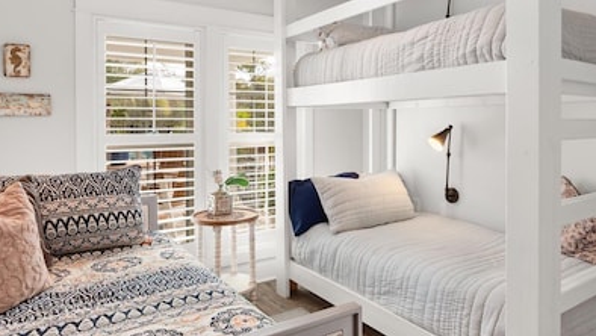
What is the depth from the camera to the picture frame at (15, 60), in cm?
262.7
